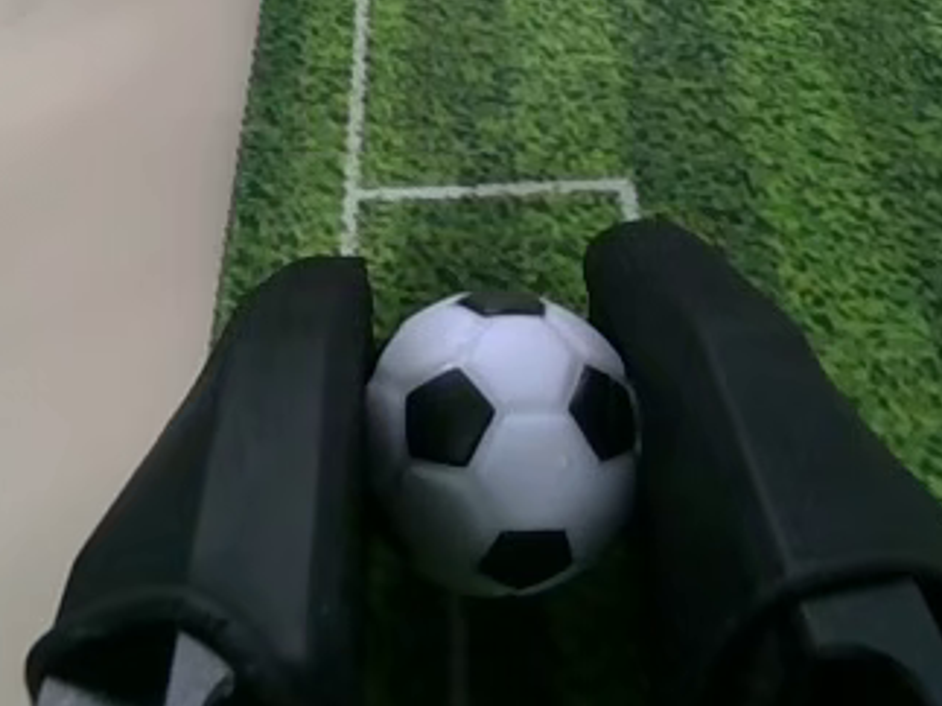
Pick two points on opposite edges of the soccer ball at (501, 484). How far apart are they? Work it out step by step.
True size: about 2.0 cm
Edges: (501, 296), (501, 593)
Size in pixels = 593 - 296 = 297 px
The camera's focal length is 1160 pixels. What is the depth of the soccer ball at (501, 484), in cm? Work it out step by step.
Depth = focal length * true size / size in pixels = 1160 * 2.0 / 297 = 7.8 cm
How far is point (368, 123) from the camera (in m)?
0.13
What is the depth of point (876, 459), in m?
0.07
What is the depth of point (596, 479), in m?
0.08
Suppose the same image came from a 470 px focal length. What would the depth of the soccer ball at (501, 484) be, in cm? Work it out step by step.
Depth = focal length * true size / size in pixels = 470 * 2.0 / 297 = 3.2 cm
